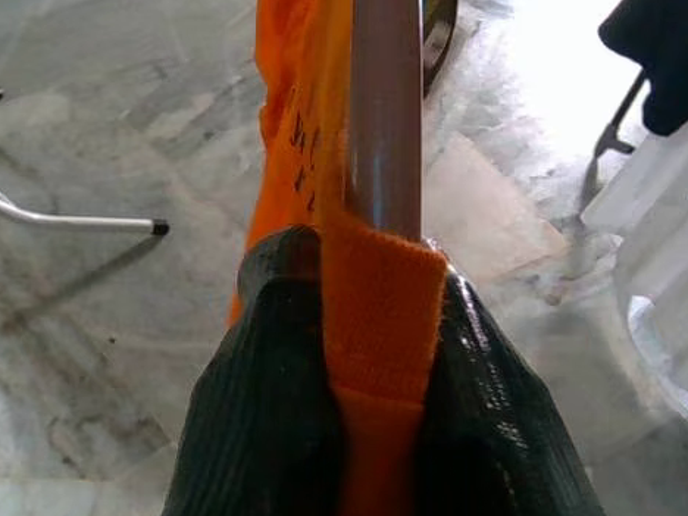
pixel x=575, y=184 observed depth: 114.9 cm.
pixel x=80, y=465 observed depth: 77.1 cm.
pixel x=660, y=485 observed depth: 82.0 cm.
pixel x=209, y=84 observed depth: 126.5 cm.
